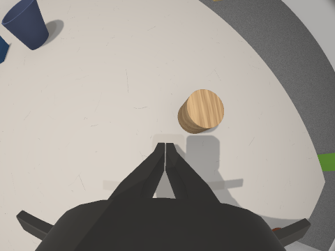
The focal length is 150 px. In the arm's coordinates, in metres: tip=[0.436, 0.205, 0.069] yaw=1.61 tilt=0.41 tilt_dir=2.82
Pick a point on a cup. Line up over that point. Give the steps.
Cup: pixel (36, 30)
Spot straight below the gripper: (161, 152)
Error right in the picture ~ -0.212 m
Error up in the picture ~ 0.161 m
Picture right, in the arm's axes = (cos(yaw), sin(yaw)) = (cos(1.61), sin(1.61)) = (-0.039, 0.999)
Picture up, in the arm's axes = (-sin(yaw), cos(yaw)) = (-0.999, -0.039)
Move = error right * picture right + error up * picture up = -0.212 * (-0.039, 0.999) + 0.161 * (-0.999, -0.039) = (-0.153, -0.218) m
Target = tip + move = (0.436, 0.205) + (-0.153, -0.218) = (0.283, -0.013) m
Length of the move = sqrt((-0.153)**2 + (-0.218)**2) = 0.266 m
Lined up already (within 0.02 m)? 0.266 >= 0.02, so no
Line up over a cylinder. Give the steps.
Cylinder: pixel (201, 111)
Spot straight below the gripper: (161, 152)
Error right in the picture ~ 0.033 m
Error up in the picture ~ 0.039 m
Picture right, in the arm's axes = (cos(yaw), sin(yaw)) = (cos(1.61), sin(1.61)) = (-0.039, 0.999)
Picture up, in the arm's axes = (-sin(yaw), cos(yaw)) = (-0.999, -0.039)
Move = error right * picture right + error up * picture up = 0.033 * (-0.039, 0.999) + 0.039 * (-0.999, -0.039) = (-0.040, 0.031) m
Target = tip + move = (0.436, 0.205) + (-0.040, 0.031) = (0.396, 0.236) m
Length of the move = sqrt((-0.040)**2 + 0.031**2) = 0.051 m
Lined up already (within 0.02 m)? 0.051 >= 0.02, so no
